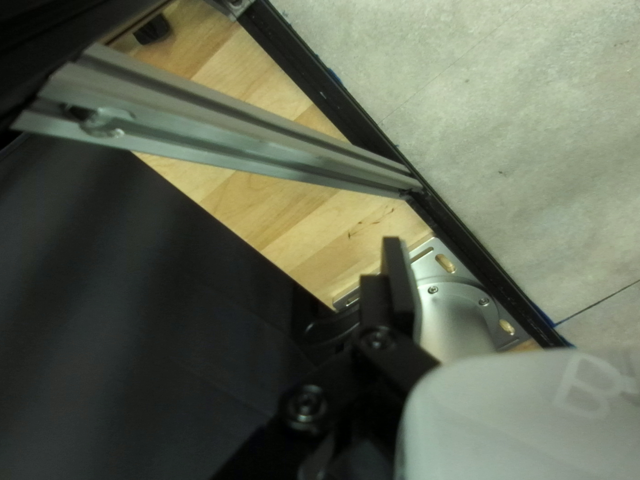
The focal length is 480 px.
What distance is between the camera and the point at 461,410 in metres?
0.072

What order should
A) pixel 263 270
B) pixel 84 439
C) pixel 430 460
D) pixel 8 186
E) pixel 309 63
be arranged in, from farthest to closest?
pixel 263 270 > pixel 8 186 > pixel 84 439 > pixel 309 63 > pixel 430 460

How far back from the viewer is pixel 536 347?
19.85 inches

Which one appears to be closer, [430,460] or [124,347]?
[430,460]

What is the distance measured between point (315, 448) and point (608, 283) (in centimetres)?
47.5

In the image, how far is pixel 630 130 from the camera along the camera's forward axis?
36.9 centimetres

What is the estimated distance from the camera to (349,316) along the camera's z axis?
0.468 meters

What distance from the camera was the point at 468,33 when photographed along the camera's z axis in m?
0.325

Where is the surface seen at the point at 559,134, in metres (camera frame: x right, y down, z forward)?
(0.190, -0.084, 0.371)

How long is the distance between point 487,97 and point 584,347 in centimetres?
33.0

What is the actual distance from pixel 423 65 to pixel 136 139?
251 millimetres

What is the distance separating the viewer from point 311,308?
1.589ft

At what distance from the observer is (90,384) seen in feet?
1.268

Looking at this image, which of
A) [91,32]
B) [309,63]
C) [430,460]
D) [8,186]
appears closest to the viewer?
[430,460]

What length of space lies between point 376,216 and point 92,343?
0.262 metres

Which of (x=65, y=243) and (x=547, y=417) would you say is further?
(x=65, y=243)

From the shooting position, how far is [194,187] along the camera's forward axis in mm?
398

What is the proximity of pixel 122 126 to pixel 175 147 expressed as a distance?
20mm

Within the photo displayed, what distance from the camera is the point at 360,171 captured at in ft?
0.896

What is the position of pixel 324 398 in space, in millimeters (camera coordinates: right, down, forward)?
(1, 33, 98)

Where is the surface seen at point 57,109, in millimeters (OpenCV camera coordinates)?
(-68, -34, 126)

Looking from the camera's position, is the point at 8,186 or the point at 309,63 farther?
the point at 8,186

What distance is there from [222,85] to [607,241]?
14.54 inches
